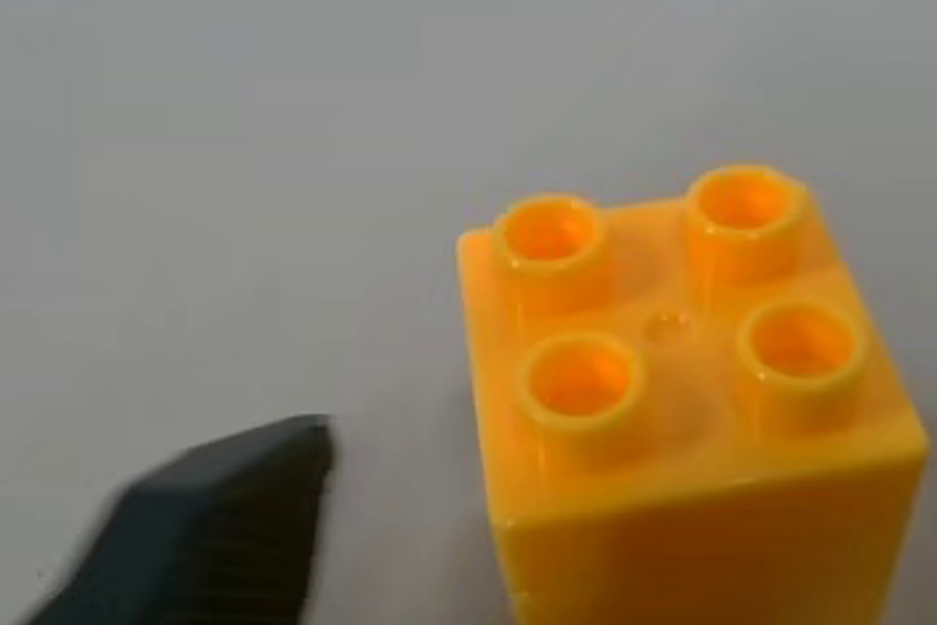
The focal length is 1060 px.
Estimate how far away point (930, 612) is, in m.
0.11
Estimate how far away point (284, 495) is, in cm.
8.8
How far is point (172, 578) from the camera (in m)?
0.07
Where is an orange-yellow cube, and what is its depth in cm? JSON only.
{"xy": [703, 436], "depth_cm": 7.9}
